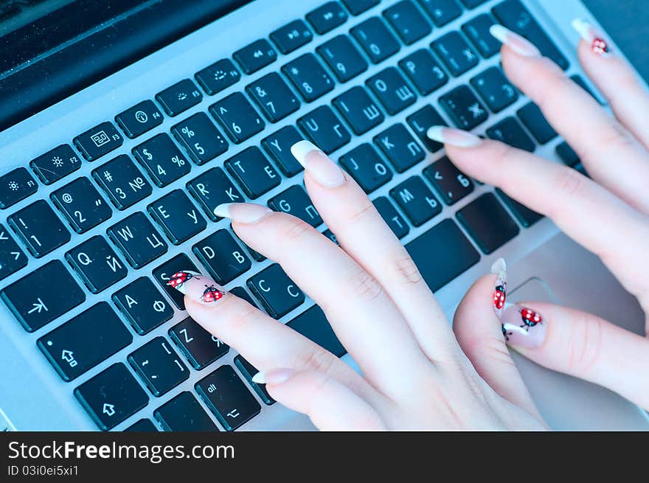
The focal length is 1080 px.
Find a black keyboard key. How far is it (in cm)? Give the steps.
Pixel: (85, 341)
Endpoints: (48, 360), (121, 321)
Apparent span = sqrt((121 - 48)**2 + (360 - 321)**2) = 83 px
Physical span ~ 3.0 cm
Distance from the camera = focal length * physical span / apparent span = 1080 * 3.0 / 83 = 39.0 cm
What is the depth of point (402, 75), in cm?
45.8
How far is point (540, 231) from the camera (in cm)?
45.9
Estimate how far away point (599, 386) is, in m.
0.45
